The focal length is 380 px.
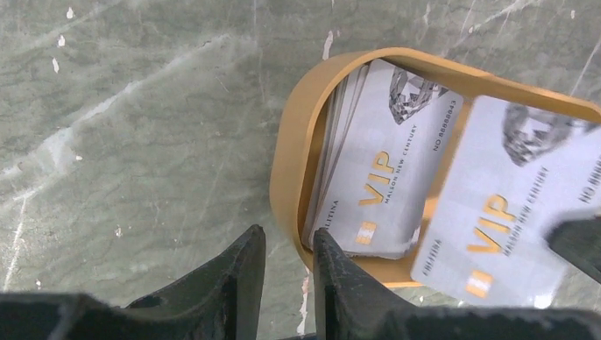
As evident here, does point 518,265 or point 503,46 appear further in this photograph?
point 503,46

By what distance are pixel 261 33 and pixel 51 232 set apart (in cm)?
12.2

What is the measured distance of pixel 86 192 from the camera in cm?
15.7

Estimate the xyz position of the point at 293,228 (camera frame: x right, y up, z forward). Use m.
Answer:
(-0.002, -0.022, 0.145)

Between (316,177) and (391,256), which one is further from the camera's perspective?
(391,256)

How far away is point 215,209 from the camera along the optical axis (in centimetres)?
17.9

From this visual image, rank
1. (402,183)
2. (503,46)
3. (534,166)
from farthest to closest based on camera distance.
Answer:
1. (503,46)
2. (402,183)
3. (534,166)

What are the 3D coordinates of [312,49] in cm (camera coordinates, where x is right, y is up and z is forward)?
(0.6, 5.5, 17.7)

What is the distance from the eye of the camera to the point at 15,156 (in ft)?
0.474

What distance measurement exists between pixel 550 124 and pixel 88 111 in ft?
0.578

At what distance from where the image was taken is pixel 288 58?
174 millimetres

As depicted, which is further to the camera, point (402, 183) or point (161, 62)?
point (402, 183)

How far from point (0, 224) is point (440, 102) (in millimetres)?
192

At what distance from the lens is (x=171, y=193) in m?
0.169

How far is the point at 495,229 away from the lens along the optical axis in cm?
15.1

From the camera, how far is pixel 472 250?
0.156 meters

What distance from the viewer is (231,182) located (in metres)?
0.178

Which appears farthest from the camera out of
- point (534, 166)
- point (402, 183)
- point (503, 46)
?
point (503, 46)

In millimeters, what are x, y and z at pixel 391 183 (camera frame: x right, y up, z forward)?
(42, -6, 176)

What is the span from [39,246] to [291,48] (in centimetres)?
13.6

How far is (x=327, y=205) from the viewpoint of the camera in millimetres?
168

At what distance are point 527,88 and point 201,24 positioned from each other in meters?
0.149

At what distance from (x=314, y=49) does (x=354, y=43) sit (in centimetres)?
2.1
